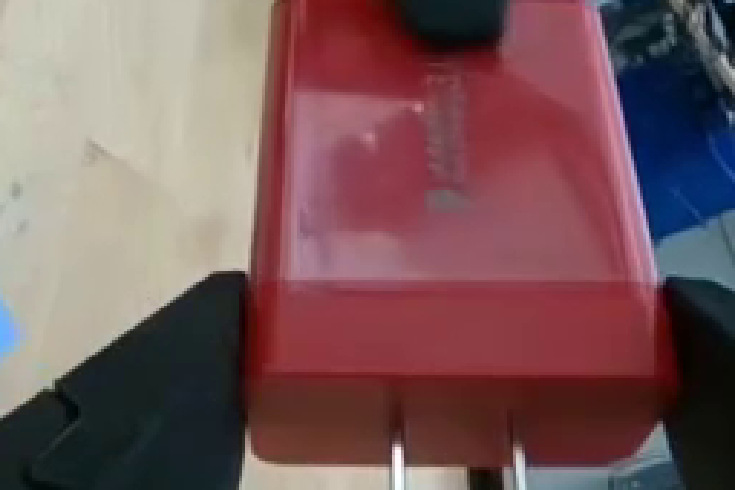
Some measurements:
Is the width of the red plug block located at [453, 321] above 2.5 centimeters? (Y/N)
Y

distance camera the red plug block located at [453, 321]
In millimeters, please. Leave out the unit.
94

